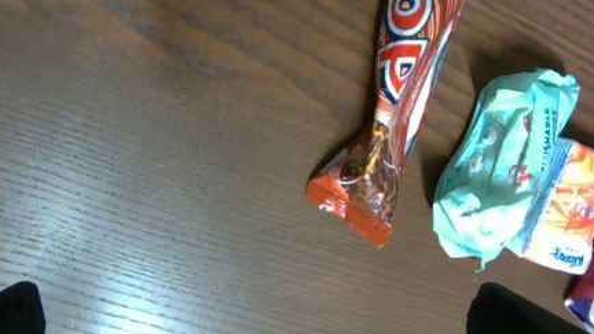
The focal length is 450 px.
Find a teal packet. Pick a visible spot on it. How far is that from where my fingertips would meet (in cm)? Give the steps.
Where the fingertips would meet: at (251, 307), depth ~ 9.5 cm
Teal packet: at (491, 180), depth ~ 24.5 cm
Forward = object depth - fingertip depth = 24.5 - 9.5 = 15.0 cm
Right of the fingertips ~ 13.1 cm
Down from the fingertips ~ -1.7 cm
Distance = sqrt(forward**2 + right**2 + down**2) = sqrt(15.0**2 + 13.1**2 + (-1.7)**2) = 20.0 cm
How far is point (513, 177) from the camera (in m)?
0.24
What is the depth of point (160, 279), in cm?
25.5
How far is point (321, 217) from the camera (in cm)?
26.4
